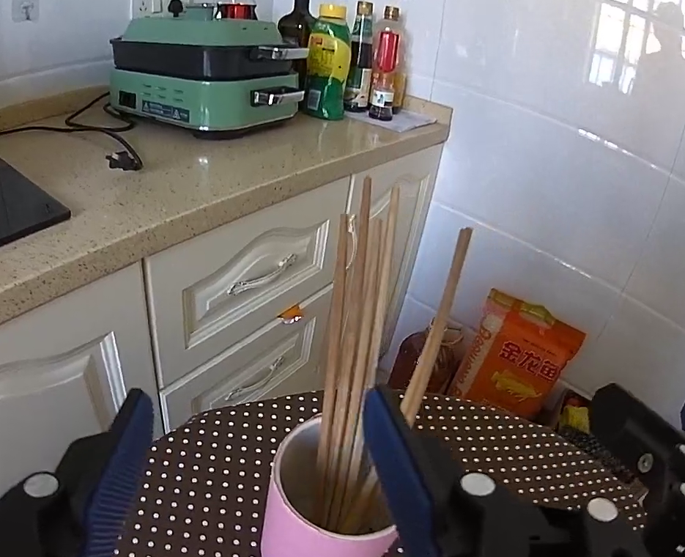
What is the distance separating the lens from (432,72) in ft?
3.39

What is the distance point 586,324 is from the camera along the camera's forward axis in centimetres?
103.8

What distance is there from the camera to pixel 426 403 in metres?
0.43

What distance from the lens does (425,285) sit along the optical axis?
1.27 meters

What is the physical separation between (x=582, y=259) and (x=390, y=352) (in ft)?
2.15

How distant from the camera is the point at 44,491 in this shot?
0.206 feet

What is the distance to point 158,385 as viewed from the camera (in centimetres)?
58.2

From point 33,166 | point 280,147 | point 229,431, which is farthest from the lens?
point 280,147

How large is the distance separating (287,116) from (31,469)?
2.299 feet

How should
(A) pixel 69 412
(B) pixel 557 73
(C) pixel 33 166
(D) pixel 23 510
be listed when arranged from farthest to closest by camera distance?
(B) pixel 557 73, (C) pixel 33 166, (A) pixel 69 412, (D) pixel 23 510

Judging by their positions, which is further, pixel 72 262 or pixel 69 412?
pixel 69 412

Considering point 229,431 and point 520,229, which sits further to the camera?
point 520,229

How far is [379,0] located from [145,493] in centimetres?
118.1

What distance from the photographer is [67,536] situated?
58 millimetres

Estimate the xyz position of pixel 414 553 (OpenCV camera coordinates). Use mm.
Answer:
(17, 55, 79)

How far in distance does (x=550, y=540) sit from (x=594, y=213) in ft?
3.47

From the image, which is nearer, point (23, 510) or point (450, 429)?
point (23, 510)

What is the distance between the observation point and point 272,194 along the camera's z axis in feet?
1.98

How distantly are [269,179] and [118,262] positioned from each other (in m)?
0.24

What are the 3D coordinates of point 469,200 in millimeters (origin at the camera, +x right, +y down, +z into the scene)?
(331, -196, 1114)

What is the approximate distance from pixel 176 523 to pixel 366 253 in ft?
0.77

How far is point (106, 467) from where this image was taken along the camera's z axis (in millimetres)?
77

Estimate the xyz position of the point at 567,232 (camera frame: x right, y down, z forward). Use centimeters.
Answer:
(55.3, -10.9, 99.7)
